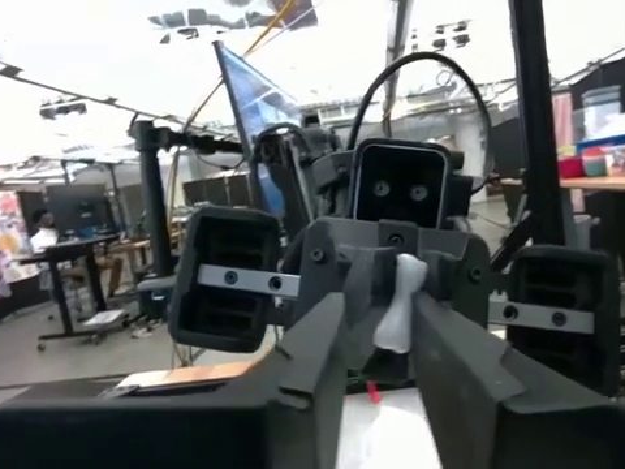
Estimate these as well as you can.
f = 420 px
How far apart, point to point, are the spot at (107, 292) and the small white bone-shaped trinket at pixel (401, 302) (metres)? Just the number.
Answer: 5.32
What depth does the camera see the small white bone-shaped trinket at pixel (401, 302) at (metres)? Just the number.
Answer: 0.11
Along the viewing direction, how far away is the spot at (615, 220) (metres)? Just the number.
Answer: 2.86
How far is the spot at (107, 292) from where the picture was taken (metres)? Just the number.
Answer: 4.85
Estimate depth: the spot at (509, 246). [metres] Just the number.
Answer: 0.57
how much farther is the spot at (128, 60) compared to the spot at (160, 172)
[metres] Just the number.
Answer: 2.98
